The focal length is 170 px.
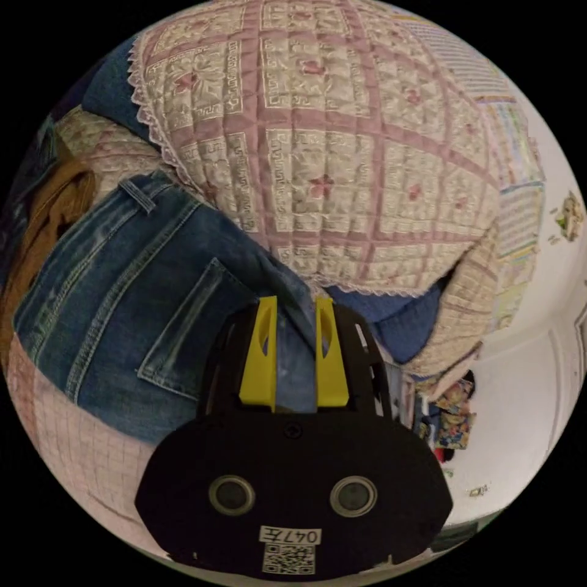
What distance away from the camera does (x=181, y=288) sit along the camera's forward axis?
19.4 centimetres

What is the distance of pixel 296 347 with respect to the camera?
0.314 meters

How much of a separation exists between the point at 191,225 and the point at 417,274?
505 millimetres

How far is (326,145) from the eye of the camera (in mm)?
188

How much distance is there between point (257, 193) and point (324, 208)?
10.9cm

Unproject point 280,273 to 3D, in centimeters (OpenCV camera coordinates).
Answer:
(-2.8, -4.8, 32.4)

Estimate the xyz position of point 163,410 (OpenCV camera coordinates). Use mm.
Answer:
(-146, 124, 133)

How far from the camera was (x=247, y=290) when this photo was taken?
270 mm

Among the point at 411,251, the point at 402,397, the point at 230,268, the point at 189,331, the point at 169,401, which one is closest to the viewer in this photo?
the point at 169,401

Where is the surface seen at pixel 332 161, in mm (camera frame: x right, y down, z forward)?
(56, -202, 205)

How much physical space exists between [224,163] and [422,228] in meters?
0.395

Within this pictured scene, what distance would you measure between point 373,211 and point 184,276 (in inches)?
12.29

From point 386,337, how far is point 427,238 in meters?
0.463

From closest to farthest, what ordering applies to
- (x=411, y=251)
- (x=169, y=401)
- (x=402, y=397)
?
(x=169, y=401) → (x=411, y=251) → (x=402, y=397)

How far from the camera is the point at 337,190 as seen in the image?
0.235 metres

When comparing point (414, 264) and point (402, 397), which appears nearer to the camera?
point (414, 264)

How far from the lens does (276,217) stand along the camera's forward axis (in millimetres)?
267

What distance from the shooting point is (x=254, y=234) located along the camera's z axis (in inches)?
11.46

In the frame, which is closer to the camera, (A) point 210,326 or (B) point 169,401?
(B) point 169,401

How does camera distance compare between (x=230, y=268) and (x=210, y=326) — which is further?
(x=230, y=268)

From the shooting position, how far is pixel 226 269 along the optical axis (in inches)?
9.92

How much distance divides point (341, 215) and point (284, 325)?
213 mm

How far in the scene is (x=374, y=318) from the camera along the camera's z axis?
51.9 cm
